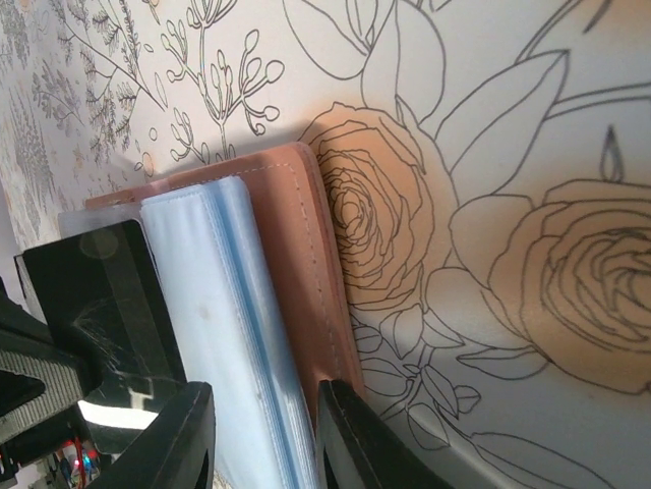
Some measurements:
The forward distance from the fingertips along the approach axis to the card holder @ (196, 218) is 22 millimetres.
For the TCP to aim directly at the card holder @ (196, 218), the required in-plane correction is 18 millimetres left and 34 millimetres up.
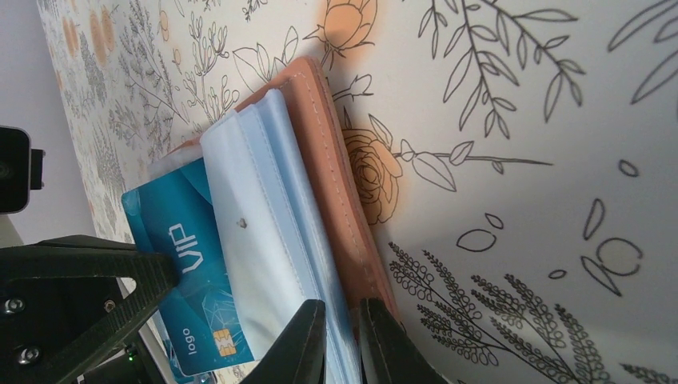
The forward distance from the fingertips along the approach axis to the blue VIP card @ (168, 206) is 54 millimetres.
For the TCP to aim directly at the blue VIP card @ (168, 206), the required in-plane correction is 76 millimetres left and 6 millimetres up.
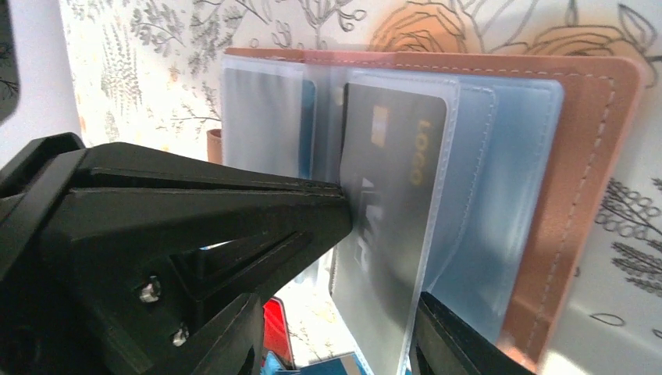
The forward distance from the fingertips along the approach axis to the black VIP card @ (393, 119) is 19 millimetres.
For the TCP to aim directly at the black VIP card @ (393, 119), the required in-plane correction is 14 millimetres right and 50 millimetres up.
